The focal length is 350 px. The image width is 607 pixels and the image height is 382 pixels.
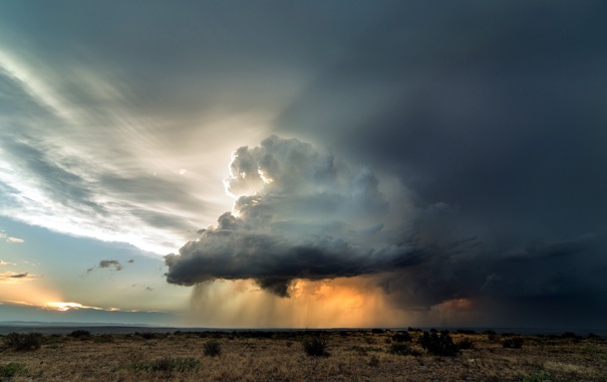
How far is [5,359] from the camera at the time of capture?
2842cm

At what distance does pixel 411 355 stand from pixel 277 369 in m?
13.6

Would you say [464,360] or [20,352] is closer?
[464,360]

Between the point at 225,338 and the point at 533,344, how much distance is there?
1892 inches

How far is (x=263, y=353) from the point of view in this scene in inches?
1345

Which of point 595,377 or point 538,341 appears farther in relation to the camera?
point 538,341

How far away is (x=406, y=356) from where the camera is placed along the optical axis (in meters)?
29.5

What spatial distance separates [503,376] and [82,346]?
44.5 m

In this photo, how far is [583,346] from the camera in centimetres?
4178

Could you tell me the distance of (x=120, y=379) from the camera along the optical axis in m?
18.9

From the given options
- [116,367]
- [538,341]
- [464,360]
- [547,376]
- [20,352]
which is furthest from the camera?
[538,341]

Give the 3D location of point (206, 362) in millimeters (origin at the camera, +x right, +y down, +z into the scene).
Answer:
(-7348, 12915, 26078)

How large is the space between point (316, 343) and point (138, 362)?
47.5ft

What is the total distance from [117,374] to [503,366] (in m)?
24.8

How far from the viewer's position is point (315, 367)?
23672 mm

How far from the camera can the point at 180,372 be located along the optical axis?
21.1 meters

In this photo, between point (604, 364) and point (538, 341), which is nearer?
point (604, 364)

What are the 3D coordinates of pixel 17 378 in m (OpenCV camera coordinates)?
(-15.66, 10.25, 18.92)

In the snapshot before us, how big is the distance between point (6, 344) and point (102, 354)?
15362 mm

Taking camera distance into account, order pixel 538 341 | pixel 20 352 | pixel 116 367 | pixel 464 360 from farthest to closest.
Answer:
pixel 538 341
pixel 20 352
pixel 464 360
pixel 116 367

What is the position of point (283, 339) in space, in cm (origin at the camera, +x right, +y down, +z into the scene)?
(-349, 2571, 6000)

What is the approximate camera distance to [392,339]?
54.2 m

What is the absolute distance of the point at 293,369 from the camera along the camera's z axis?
73.5ft
